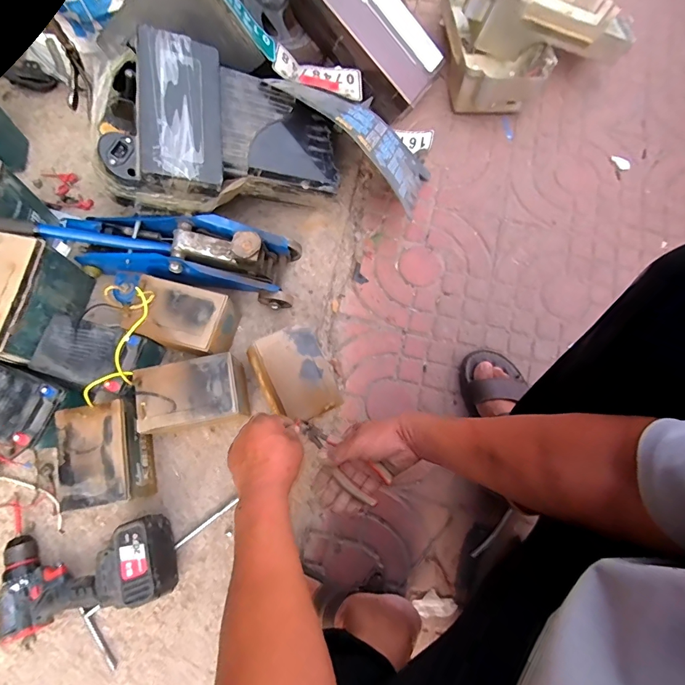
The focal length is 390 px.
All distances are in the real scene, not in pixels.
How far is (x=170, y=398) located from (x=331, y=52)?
76.5 centimetres

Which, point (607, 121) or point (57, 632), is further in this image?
point (607, 121)

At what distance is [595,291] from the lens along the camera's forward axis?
2.616 ft

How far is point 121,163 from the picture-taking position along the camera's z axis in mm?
532

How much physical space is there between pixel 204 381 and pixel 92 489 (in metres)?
0.21

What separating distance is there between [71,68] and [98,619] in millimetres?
950

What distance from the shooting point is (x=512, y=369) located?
727mm

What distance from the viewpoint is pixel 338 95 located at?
771 millimetres

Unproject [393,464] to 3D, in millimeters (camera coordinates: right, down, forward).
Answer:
(69, 164, 525)

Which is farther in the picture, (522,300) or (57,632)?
(522,300)

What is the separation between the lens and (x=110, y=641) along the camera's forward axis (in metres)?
0.60

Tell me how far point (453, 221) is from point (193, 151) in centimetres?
53.4

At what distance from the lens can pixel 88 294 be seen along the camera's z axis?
2.386ft

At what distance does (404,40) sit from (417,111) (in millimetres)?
149

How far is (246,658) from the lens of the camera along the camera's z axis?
267mm

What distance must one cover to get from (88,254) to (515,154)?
2.946ft

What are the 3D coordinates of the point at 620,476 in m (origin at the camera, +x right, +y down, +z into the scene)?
(0.212, 0.103, 0.298)

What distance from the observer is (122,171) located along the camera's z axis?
0.54 m

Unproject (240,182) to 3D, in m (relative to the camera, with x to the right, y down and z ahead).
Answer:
(-0.167, -0.262, 0.636)

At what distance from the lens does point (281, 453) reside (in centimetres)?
45.6

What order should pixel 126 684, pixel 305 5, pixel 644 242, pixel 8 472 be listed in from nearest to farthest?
1. pixel 126 684
2. pixel 8 472
3. pixel 305 5
4. pixel 644 242

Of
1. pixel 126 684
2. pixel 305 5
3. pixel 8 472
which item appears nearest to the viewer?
pixel 126 684

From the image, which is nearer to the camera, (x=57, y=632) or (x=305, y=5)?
(x=57, y=632)
